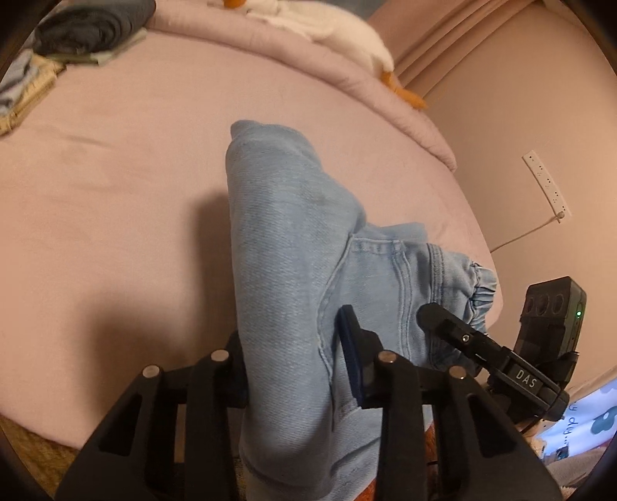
**Question:** How far away does the light blue denim pants at (x=292, y=239) sit from the point where this was shot? (Unit: cm) Leave out the unit.
**Answer:** 10.0

**Question:** Tell me the distance from the camera to the pink bed at (x=115, y=185). (Unit: cm) Leave out the unit.
**Answer:** 14.2

**Question:** Between the pink bed at (x=115, y=185) and the light blue denim pants at (x=292, y=239), how far is it? (Unit: cm) Leave out the unit.
**Answer:** 16.8

**Question:** Give me the difference in range between the point at (x=381, y=300) and the point at (x=380, y=380), the first being farther. (Unit: cm) Leave out the unit.
**Answer:** 7.6

**Question:** Can you tell me which is farther away, the point at (x=171, y=142) or the point at (x=111, y=236)?
**Answer:** point at (x=171, y=142)

**Question:** I want to know how far the point at (x=214, y=162) is from the point at (x=171, y=142). (Unit: cm) Leave out the unit.
**Answer:** 5.4

**Question:** Estimate the distance between the camera and the point at (x=251, y=192). (Unit: cm) Leave out the unit.
**Answer:** 10.2

